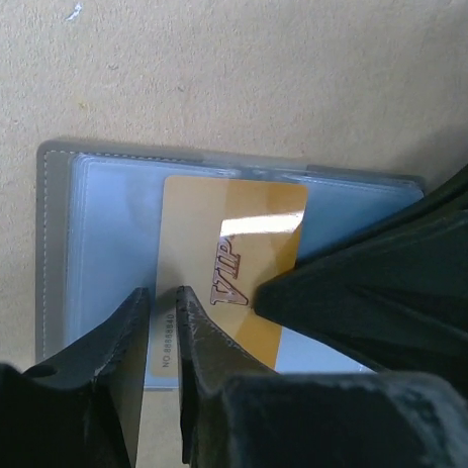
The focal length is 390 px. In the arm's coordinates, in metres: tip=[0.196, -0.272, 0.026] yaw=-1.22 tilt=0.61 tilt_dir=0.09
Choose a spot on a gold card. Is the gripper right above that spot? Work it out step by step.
Gold card: pixel (229, 230)
Going straight down, the gripper lands at: (160, 289)
Gap right in the image ≈ 0.028 m
Gap up in the image ≈ 0.023 m
Image right, in the arm's axes = (cos(yaw), sin(yaw)) = (cos(-1.22), sin(-1.22)) = (0.344, -0.939)
Image up, in the arm's axes = (-sin(yaw), cos(yaw)) = (0.939, 0.344)
Move = gap right · image right + gap up · image up = 0.028 · (0.344, -0.939) + 0.023 · (0.939, 0.344) = (0.031, -0.018) m
Goal = tip + move = (0.196, -0.272) + (0.031, -0.018) = (0.227, -0.290) m
Distance to move = √(0.031² + (-0.018)²) = 0.036 m
Lined up (within 0.02 m)? 0.036 ≥ 0.02, so no
